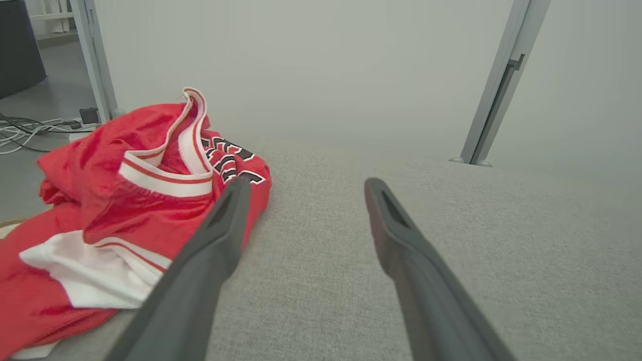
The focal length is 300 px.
What's the camera's distance to pixel <291, 271>? No need to be exact. Answer in a sentence.

Pixel <291, 271> sits about 26 cm away.

What's the camera's distance to the jersey @ <112, 211>? No need to be exact. Answer in a sentence.

The jersey @ <112, 211> sits about 21 cm away.

What's the camera's distance to pixel <630, 13>? No need to be exact. Answer in a sentence.

Pixel <630, 13> sits about 55 cm away.

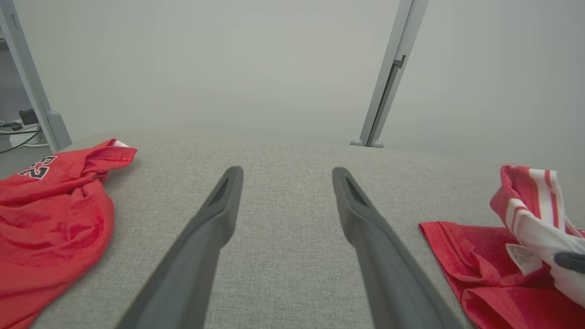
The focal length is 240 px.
What's the camera's distance to the wall @ <275, 64>? No need to be exact. Answer in a sentence.

The wall @ <275, 64> sits about 64 cm away.

What's the camera's distance to pixel <514, 240>? No need to be exact. Answer in a sentence.

Pixel <514, 240> sits about 24 cm away.

What's the camera's distance to pixel <307, 127>? No need to be exact. Answer in a sentence.

Pixel <307, 127> sits about 74 cm away.

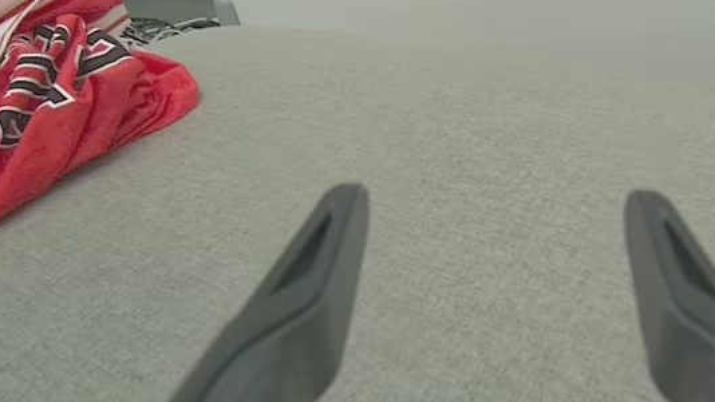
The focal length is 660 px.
What's the camera's distance to pixel <384, 332>? No need to be exact. Answer in a sentence.

Pixel <384, 332> sits about 23 cm away.

What's the camera's distance to pixel <619, 62>? No need to be exact. Answer in a sentence.

Pixel <619, 62> sits about 68 cm away.

What's the camera's distance to pixel <628, 169>? No need to be exact. Answer in a sentence.

Pixel <628, 169> sits about 28 cm away.

